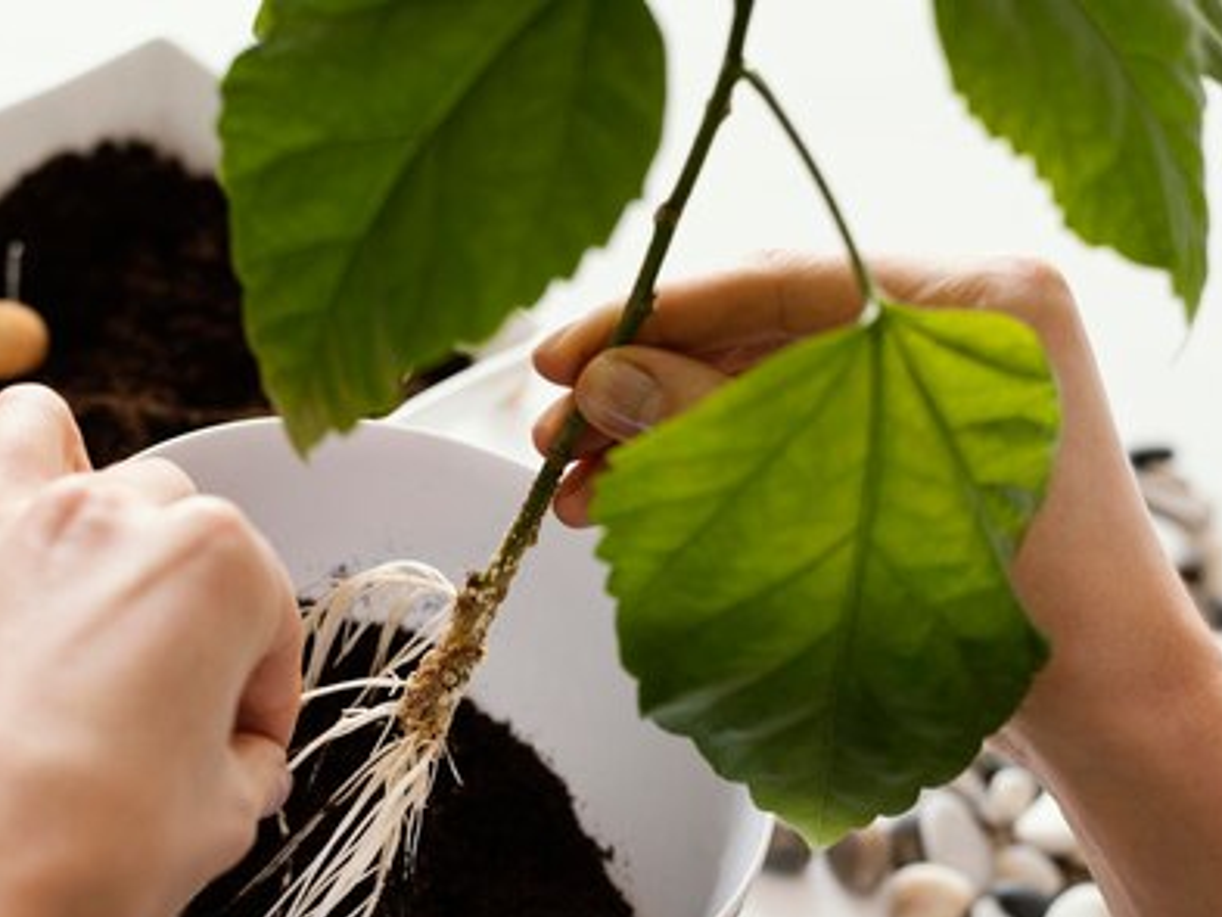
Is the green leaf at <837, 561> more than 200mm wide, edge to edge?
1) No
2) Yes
1) No
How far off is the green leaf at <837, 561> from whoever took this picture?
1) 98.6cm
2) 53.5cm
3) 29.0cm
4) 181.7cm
2) 53.5cm
